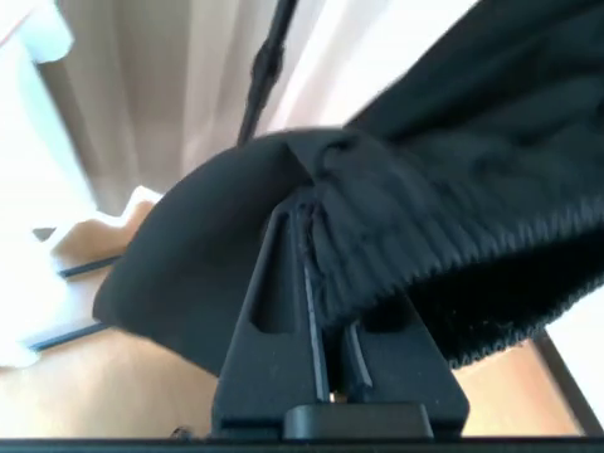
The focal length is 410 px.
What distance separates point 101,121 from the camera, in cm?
75.2 centimetres.
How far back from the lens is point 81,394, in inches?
38.2 inches.
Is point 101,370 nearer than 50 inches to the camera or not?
Yes.
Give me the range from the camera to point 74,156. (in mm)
678 millimetres.
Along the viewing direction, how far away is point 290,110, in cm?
101.2 centimetres.
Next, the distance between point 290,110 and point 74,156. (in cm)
51.8 centimetres.
